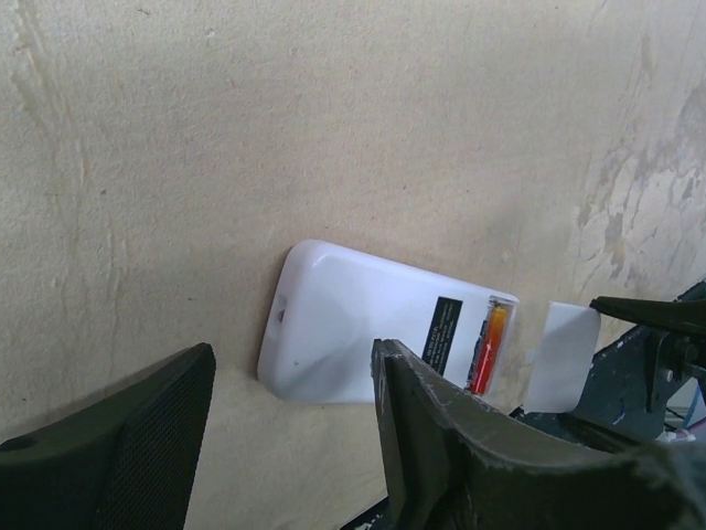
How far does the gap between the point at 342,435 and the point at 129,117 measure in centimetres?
14.2

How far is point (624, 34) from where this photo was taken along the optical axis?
28.1 centimetres

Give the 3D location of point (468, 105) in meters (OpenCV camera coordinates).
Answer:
(0.049, -0.068, 0.206)

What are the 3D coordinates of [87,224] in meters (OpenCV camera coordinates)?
(-0.069, -0.010, 0.119)

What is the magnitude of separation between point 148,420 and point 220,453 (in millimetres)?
80

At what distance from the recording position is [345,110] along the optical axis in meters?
0.17

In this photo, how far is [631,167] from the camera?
0.32 metres

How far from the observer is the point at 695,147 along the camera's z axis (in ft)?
1.27

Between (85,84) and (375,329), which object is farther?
(375,329)

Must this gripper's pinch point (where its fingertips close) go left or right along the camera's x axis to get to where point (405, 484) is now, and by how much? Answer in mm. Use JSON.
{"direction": "right", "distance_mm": 29}

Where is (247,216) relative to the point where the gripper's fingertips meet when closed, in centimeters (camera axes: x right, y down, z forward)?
(-1.6, -4.1, 0.1)

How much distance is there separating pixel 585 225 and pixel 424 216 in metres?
0.14

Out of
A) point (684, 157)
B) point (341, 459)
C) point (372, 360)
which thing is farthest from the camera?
point (684, 157)

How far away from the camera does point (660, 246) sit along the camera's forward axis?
1.245 ft

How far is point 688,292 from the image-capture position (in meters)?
0.44

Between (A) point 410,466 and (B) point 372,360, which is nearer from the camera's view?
(A) point 410,466

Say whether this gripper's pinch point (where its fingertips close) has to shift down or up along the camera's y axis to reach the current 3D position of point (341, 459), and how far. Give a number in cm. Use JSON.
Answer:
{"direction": "down", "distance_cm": 5.6}

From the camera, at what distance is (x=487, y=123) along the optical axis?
8.51 inches

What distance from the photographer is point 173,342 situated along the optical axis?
140 mm

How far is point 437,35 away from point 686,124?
0.921 ft

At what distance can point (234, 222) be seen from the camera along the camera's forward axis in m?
0.15

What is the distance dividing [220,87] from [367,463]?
0.532 ft

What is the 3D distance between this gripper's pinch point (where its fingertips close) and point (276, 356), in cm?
0.8

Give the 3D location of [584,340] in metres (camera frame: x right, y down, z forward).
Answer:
(0.100, 0.033, 0.210)

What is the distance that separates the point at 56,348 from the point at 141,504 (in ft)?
0.19

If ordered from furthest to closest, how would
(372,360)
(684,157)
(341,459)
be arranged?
(684,157) > (341,459) > (372,360)

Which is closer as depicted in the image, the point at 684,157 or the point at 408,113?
the point at 408,113
